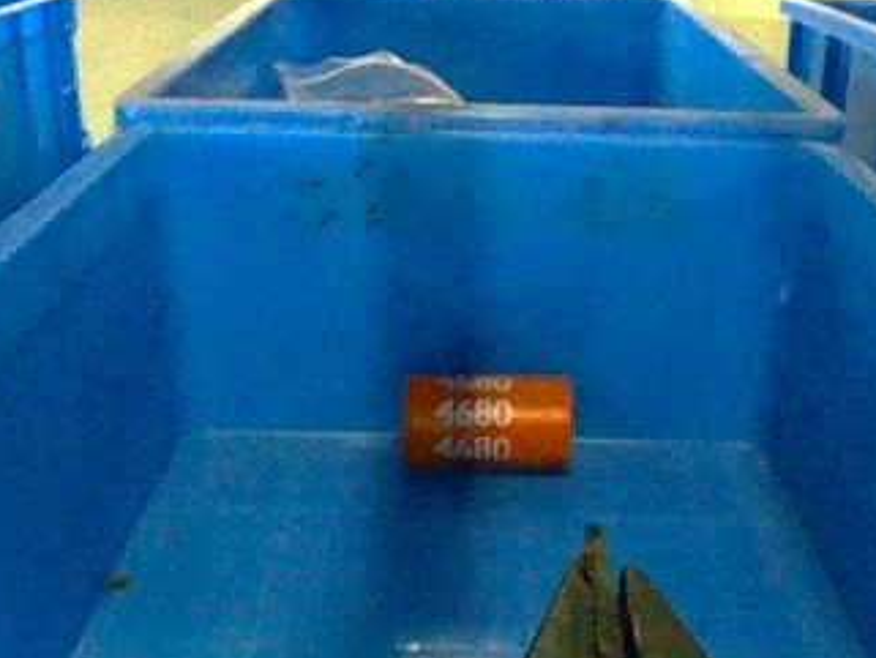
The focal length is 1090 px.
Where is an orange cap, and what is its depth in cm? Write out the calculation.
Location: (487, 424)
Endpoints: (405, 423), (571, 423)
Apparent size = 571 − 405 = 166 px
Physical size ≈ 7.7 cm
Depth = focal length × physical size ÷ apparent size = 1090 × 7.7 ÷ 166 = 50.6 cm
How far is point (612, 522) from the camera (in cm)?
49.3
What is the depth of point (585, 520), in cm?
49.3
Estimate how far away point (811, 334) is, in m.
0.485
